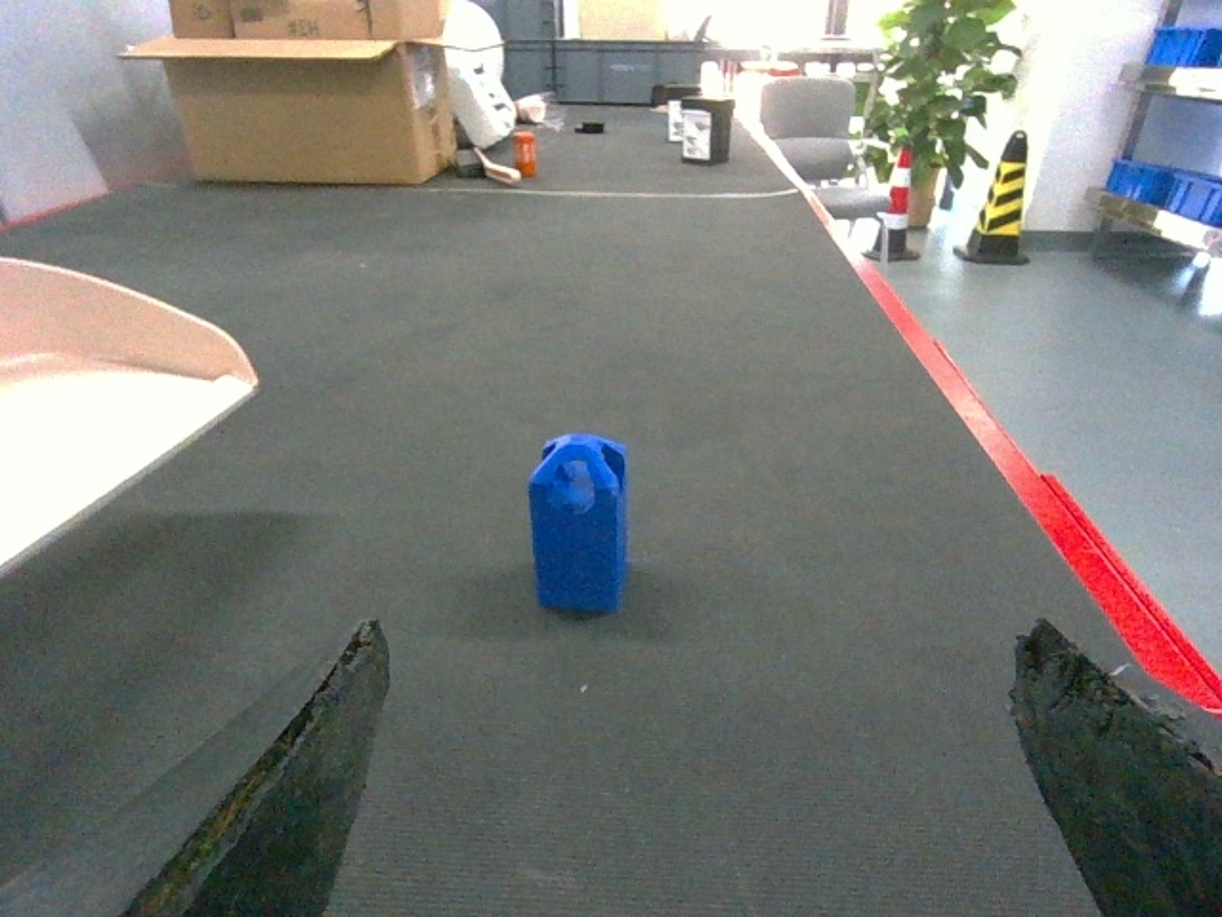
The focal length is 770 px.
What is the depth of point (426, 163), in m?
1.508
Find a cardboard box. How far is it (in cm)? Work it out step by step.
Location: (384, 106)
Endpoints: (177, 109), (450, 113)
Apparent size = √((450 - 177)² + (113 - 109)²) = 273 px
Physical size ≈ 51.2 cm
Distance from the camera = focal length · physical size / apparent size = 770 · 51.2 / 273 = 144.4 cm
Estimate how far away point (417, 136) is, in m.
1.444
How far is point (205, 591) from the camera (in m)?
0.437
